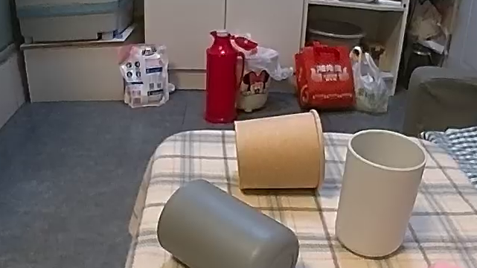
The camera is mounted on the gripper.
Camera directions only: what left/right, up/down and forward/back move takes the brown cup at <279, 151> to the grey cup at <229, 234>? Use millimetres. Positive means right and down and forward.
-45, 70, -117
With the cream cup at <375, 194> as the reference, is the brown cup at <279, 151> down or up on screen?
up
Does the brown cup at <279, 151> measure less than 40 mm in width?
no
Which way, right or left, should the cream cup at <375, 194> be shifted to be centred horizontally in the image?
left
